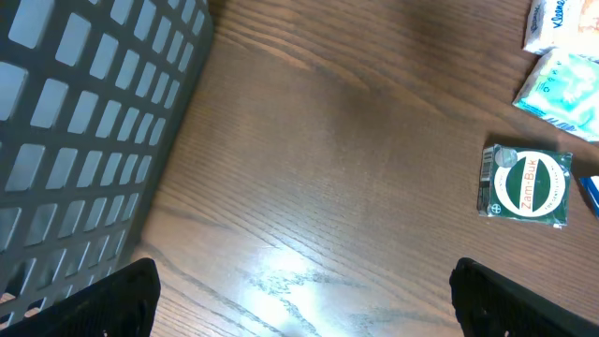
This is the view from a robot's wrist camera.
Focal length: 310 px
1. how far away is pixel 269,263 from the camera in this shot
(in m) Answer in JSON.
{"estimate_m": 0.306}
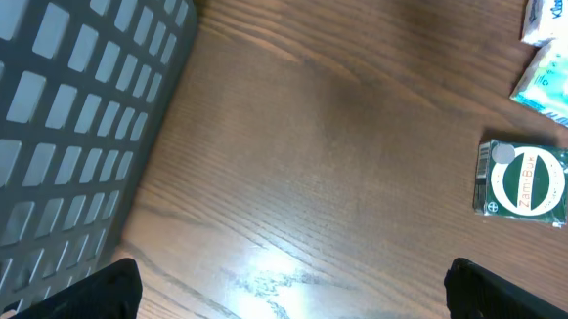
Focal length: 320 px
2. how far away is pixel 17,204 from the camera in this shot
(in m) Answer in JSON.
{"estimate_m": 0.174}
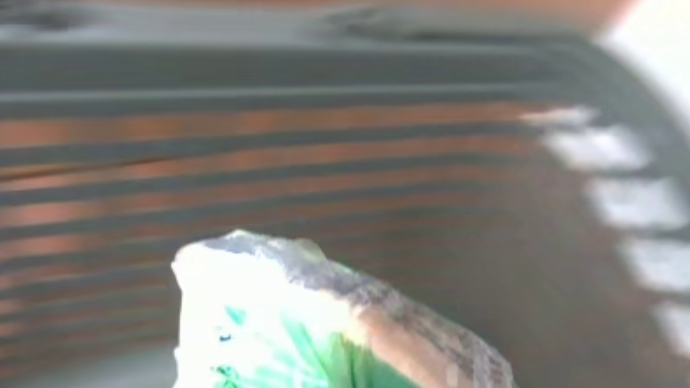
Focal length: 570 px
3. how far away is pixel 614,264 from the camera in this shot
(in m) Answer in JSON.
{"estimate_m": 0.285}
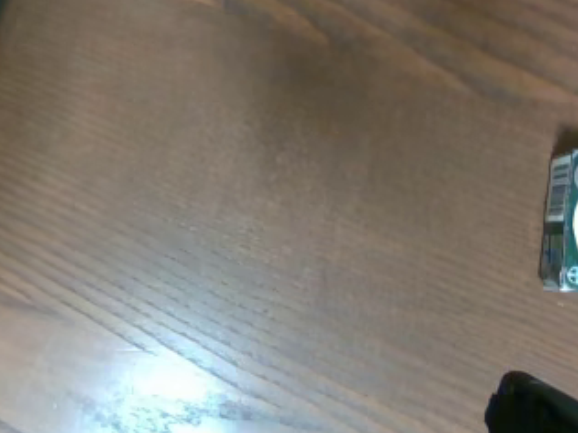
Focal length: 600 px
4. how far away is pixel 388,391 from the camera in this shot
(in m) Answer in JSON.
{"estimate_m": 0.303}
